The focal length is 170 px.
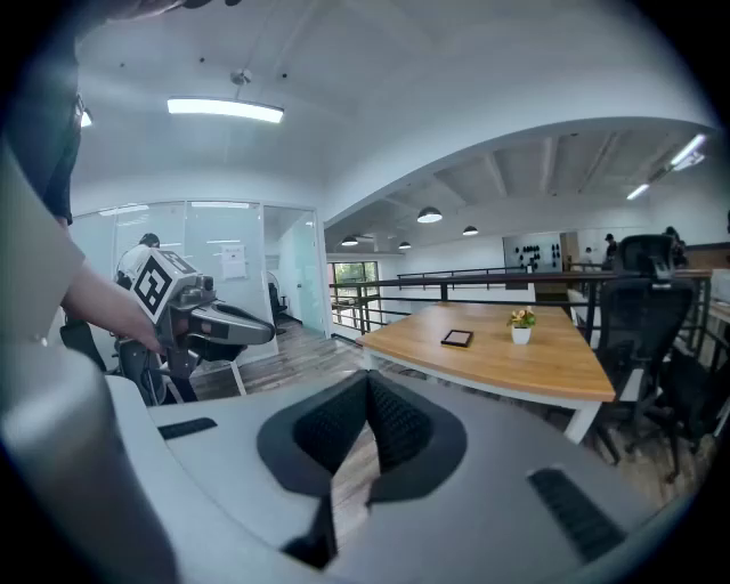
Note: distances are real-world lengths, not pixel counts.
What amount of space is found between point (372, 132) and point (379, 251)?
457.1cm

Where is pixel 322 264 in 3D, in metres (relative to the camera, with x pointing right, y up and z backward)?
(-0.793, 0.432, -2.997)

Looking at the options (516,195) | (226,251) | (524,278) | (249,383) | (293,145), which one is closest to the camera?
(524,278)

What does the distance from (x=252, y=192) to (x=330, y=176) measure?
139.3 cm

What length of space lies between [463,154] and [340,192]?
194.3cm

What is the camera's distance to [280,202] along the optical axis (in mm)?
2438

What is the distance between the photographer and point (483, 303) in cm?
122.4

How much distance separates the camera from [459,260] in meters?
5.95

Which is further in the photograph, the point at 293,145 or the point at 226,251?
the point at 293,145

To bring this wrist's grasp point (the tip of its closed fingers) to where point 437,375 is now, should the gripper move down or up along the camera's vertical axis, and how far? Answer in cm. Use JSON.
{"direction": "down", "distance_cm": 26.2}

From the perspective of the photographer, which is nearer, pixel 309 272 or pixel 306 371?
pixel 306 371

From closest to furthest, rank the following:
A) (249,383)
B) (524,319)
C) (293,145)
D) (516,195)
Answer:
1. (524,319)
2. (249,383)
3. (293,145)
4. (516,195)

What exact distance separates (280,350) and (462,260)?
629.4cm

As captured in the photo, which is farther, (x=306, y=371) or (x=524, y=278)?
(x=306, y=371)

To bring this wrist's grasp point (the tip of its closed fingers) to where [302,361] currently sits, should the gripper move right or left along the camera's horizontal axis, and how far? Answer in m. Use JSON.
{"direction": "left", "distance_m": 0.881}

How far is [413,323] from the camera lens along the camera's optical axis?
101.2 centimetres

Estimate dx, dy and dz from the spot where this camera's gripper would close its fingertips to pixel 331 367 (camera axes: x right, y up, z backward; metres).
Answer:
(-0.434, -0.938, -1.904)

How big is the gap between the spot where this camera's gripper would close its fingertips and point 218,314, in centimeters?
19.1

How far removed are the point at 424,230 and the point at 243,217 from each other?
18.988ft

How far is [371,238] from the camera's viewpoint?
6082 millimetres

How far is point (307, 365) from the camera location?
2.08 metres

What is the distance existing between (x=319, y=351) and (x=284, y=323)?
224.9 cm

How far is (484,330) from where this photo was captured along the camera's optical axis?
2.463ft

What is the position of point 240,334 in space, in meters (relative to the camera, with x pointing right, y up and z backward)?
(-0.146, -0.054, -0.170)

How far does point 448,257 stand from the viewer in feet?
20.26

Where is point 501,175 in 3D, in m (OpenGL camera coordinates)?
(3.551, 2.993, -3.370)

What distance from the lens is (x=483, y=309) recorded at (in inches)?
43.00
